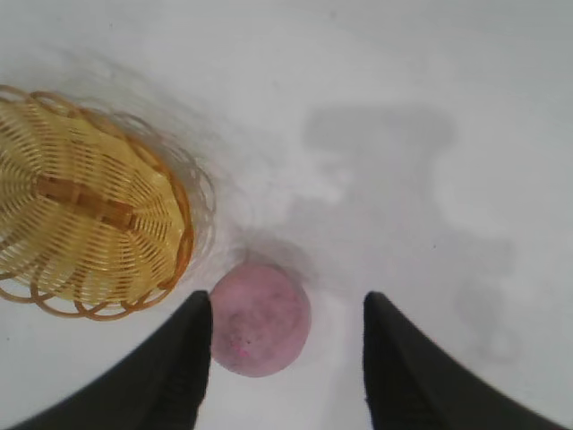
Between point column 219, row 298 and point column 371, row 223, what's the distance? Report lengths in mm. 99
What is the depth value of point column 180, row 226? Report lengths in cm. 25.9
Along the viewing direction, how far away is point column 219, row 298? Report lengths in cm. 25.4
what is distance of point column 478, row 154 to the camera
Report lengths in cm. 26.3
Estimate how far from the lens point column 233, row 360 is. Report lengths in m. 0.247
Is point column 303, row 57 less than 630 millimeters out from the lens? Yes.
